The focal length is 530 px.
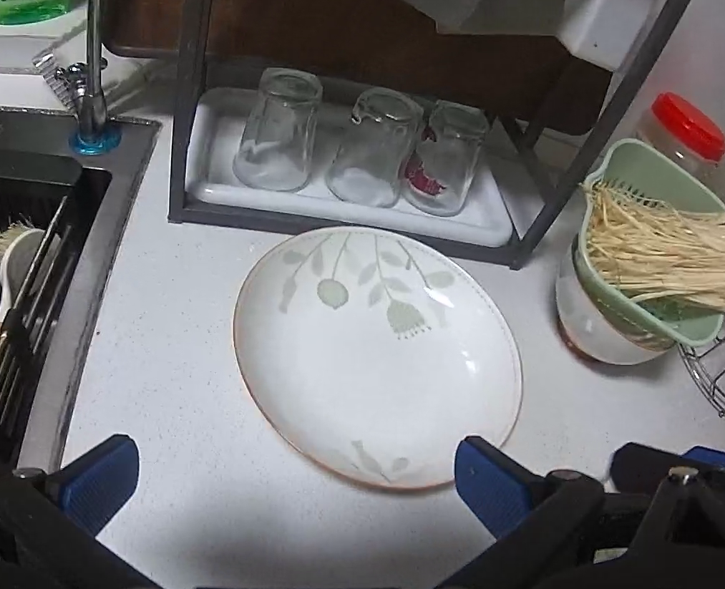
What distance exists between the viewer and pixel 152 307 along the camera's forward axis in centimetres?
32.2

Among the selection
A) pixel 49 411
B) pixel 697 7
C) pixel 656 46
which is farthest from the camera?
pixel 697 7

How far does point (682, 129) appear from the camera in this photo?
1.451ft

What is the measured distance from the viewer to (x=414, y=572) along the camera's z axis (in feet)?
0.88

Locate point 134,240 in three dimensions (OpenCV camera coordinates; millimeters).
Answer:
(-158, -39, 350)

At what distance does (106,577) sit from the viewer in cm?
5.9

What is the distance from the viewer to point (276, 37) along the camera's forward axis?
1.198 ft

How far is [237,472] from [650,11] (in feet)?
1.26

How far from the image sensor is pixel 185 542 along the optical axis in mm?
243

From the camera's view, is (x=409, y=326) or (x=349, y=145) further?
(x=349, y=145)

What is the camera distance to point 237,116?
0.46 metres

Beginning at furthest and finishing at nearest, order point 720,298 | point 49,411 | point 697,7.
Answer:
point 697,7
point 720,298
point 49,411

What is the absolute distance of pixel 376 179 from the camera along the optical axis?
43.7 cm

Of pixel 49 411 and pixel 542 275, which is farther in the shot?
pixel 542 275

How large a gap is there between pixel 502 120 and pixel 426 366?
0.26m

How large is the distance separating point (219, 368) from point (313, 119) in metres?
0.20

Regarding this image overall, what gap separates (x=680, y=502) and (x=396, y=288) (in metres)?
0.30

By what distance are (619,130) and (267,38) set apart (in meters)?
0.38

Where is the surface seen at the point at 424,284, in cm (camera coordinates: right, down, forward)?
(4.4, -0.7, 38.3)

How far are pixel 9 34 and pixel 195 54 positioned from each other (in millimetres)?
308

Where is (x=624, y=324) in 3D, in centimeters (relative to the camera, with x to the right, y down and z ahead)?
(18.6, 1.9, 34.8)

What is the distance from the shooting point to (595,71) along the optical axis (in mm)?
402

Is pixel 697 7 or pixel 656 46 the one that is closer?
pixel 656 46
